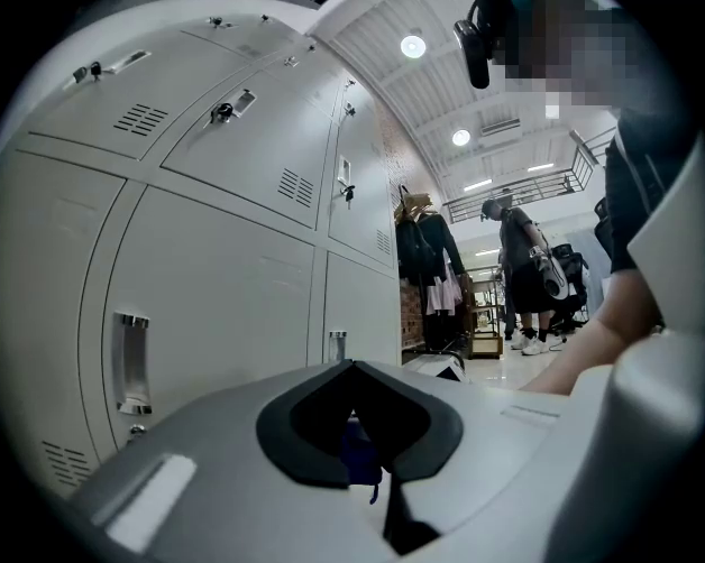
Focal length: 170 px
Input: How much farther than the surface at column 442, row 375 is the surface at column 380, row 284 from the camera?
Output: 10.2 inches
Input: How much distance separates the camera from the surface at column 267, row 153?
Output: 9.5 inches
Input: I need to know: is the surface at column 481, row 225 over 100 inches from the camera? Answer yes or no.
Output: Yes
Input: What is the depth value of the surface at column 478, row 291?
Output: 73.1 inches
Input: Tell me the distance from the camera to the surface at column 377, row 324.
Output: 15.5 inches
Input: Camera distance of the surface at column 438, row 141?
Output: 134.1 inches
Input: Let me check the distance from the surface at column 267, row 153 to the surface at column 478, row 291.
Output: 94.7 inches
